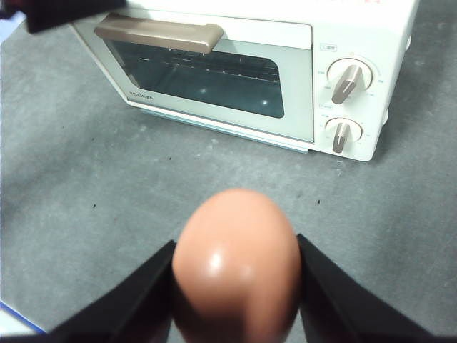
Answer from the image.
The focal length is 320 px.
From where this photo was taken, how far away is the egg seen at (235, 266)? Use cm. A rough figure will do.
Maybe 9 centimetres.
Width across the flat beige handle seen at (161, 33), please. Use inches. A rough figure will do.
1 inch, roughly.
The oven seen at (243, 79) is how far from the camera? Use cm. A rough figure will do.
48 centimetres, roughly.
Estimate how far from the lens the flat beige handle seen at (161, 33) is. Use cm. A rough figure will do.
Approximately 30 centimetres.
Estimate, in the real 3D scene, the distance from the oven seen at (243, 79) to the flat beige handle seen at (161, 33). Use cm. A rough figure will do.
Around 20 centimetres, point to point.
